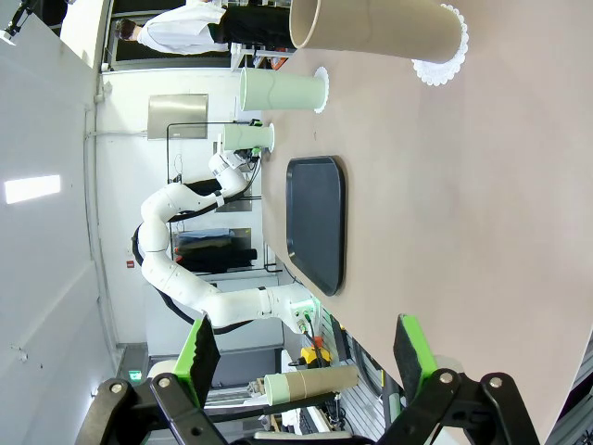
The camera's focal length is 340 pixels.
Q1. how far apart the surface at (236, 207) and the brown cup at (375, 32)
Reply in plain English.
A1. Straight-line distance, the surface at (236, 207) to the brown cup at (375, 32): 428.2 cm.

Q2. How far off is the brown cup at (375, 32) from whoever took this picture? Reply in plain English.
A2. From the lens, the brown cup at (375, 32) is about 24.8 cm away.

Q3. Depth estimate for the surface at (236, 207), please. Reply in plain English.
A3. Measured from the camera, the surface at (236, 207) is 443.5 cm away.

